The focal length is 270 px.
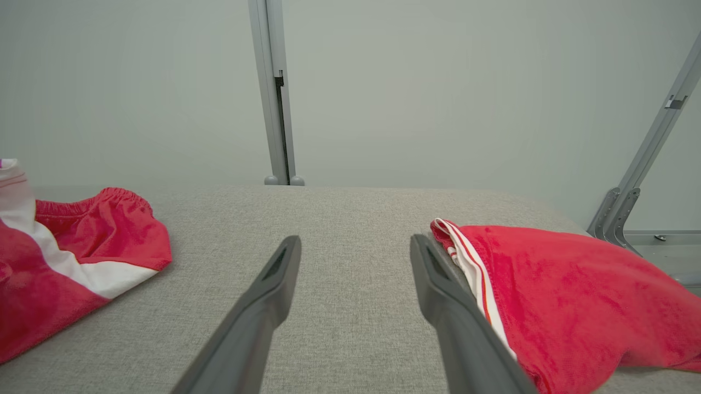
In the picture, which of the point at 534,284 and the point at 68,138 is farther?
the point at 68,138

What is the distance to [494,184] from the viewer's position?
789mm

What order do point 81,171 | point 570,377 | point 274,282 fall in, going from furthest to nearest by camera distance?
1. point 81,171
2. point 570,377
3. point 274,282

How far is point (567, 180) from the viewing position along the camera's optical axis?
79.2 centimetres

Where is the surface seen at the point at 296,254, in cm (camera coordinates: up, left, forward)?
(-1.3, 2.0, 9.7)

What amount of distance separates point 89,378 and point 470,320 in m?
0.23

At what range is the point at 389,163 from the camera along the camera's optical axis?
759 millimetres

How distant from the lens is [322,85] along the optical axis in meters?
0.66

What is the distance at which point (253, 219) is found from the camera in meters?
0.32

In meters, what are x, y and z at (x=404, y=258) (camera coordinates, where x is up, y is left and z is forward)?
(-0.041, -0.054, 0.270)

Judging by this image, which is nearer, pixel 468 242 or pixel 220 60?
pixel 468 242

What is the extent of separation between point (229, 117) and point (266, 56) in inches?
7.03

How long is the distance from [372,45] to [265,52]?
24.7 cm

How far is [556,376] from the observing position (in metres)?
0.15

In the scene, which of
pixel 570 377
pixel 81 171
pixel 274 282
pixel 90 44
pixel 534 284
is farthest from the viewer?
pixel 81 171

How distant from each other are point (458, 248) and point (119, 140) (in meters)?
0.89

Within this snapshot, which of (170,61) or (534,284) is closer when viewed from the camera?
(534,284)

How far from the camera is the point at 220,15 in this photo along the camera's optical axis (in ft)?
1.90

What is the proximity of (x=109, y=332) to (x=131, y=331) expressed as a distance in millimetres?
16

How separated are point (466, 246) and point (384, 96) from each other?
0.53 metres

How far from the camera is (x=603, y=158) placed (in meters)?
0.76

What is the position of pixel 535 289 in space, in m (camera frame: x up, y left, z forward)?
(-0.058, -0.150, 0.215)

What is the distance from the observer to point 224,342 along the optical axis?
0.199ft
